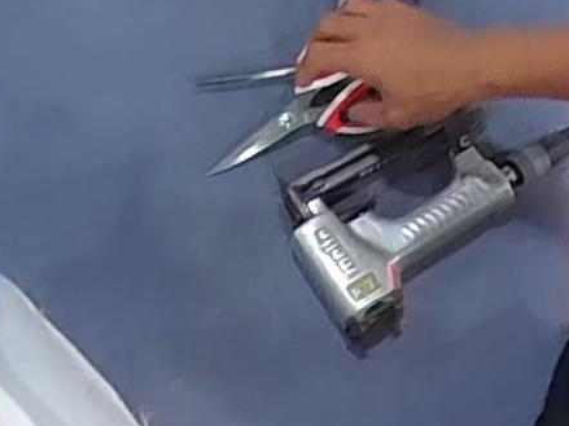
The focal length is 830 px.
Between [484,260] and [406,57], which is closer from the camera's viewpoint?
[406,57]

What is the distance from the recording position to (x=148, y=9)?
2.342 ft

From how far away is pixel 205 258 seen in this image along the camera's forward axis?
0.659 meters

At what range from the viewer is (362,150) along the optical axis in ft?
2.156

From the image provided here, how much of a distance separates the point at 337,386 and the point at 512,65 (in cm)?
25.9

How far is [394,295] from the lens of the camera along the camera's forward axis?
605 mm

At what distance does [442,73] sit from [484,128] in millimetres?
148

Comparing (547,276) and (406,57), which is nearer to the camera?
(406,57)

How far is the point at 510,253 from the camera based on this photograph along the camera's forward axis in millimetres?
669

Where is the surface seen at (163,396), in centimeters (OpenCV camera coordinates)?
(-8.7, 13.3, 61.0)

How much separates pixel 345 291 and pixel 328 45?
18.0 centimetres

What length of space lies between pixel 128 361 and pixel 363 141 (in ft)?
0.811

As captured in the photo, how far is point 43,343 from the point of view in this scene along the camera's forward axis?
18.12 inches

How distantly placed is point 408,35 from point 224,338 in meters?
0.262

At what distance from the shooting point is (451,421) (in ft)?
2.065

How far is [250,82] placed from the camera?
0.690m

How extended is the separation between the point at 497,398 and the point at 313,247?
0.607 feet

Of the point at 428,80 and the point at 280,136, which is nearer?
the point at 428,80

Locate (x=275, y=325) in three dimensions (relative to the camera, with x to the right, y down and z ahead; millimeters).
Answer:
(-7, 85, 636)

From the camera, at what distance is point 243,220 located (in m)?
0.667

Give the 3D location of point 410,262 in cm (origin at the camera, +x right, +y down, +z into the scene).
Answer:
(9.5, 3.7, 63.0)
